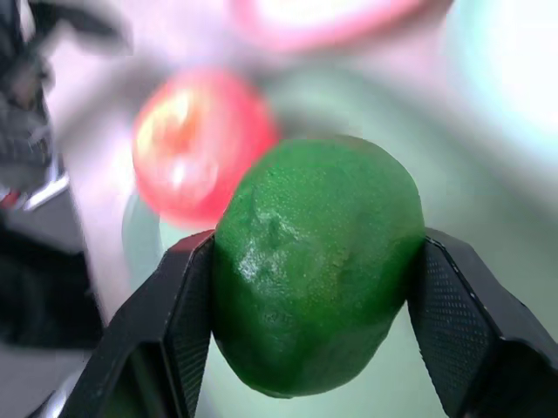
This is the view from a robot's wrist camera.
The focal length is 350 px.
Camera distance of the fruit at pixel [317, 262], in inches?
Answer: 2.8 inches
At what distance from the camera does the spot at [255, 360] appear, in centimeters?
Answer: 7.7 centimeters
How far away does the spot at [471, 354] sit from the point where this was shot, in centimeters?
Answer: 6.3 centimeters
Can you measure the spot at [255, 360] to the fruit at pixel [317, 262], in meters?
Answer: 0.027 meters
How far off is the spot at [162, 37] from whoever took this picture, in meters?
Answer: 0.318 meters
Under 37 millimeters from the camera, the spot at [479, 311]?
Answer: no
